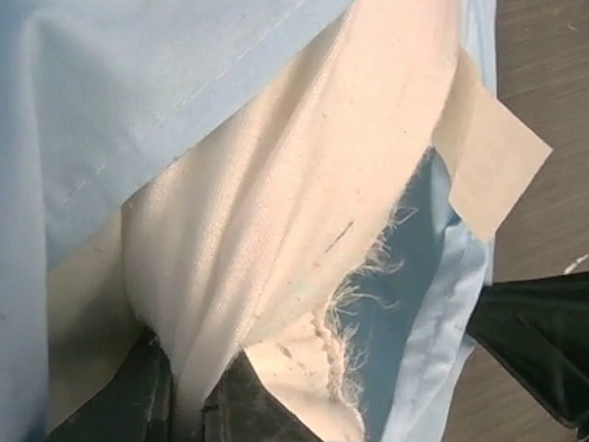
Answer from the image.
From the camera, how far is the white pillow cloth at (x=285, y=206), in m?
0.126
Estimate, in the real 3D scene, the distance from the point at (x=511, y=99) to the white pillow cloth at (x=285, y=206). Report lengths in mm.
370
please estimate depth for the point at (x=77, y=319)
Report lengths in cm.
12.2
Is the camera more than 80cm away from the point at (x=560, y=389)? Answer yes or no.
no
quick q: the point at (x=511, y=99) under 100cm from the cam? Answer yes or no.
yes
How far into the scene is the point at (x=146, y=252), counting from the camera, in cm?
11.7
